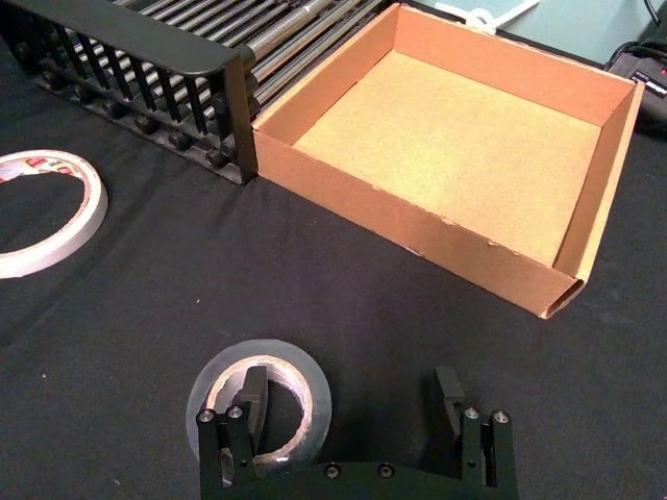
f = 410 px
<question>From where this photo was taken, how far away is the silver tape at x=314, y=380? (in centimetres) Digits only.</question>
<answer>18.3</answer>
<question>How far away from the viewer does the spot at pixel x=424, y=76 sit? (in centimetres) Digits only.</question>
<answer>35.2</answer>
<question>Distance of the spot at pixel x=404, y=81 from camera < 20cm? Write 1 for yes and 0 for no.</question>
<answer>0</answer>
<question>Tell me how far into the scene the spot at pixel x=223, y=206 sits, measured from the camera. (in centimetres) Digits only.</question>
<answer>25.6</answer>
